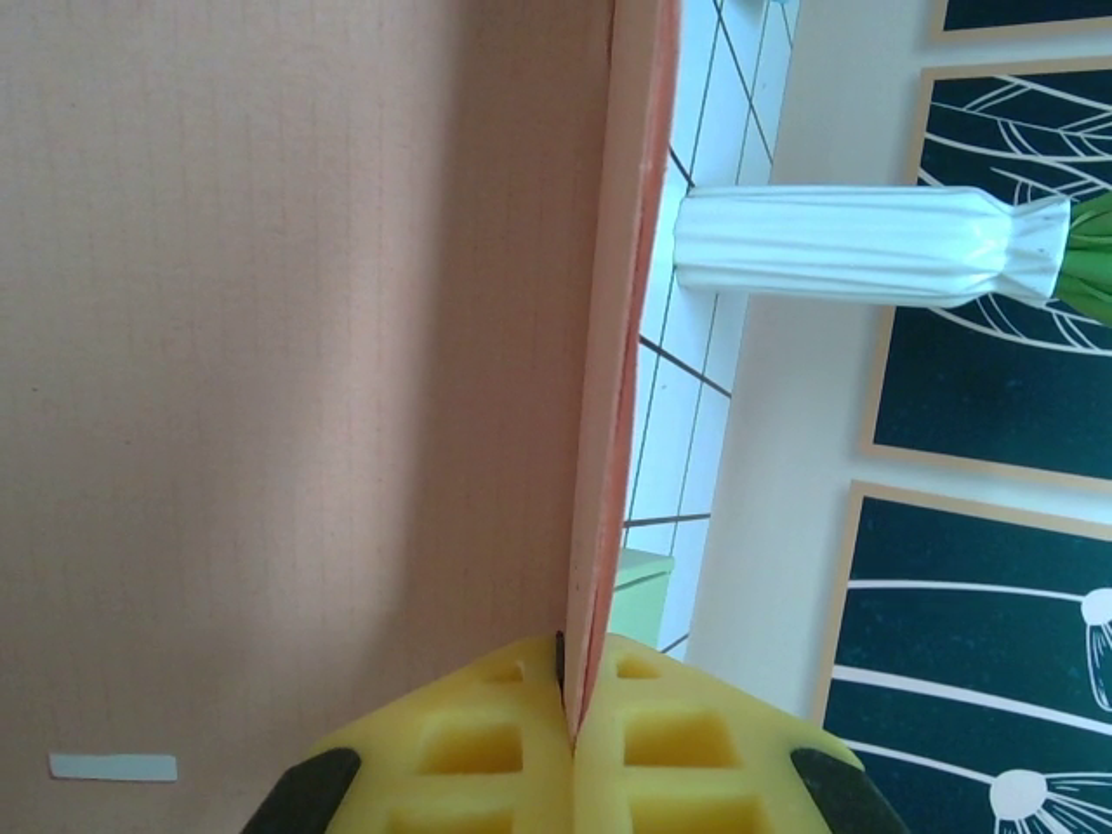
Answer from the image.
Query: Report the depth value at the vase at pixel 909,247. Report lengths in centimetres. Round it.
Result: Roughly 33 cm from the viewpoint.
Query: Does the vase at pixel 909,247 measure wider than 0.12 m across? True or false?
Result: false
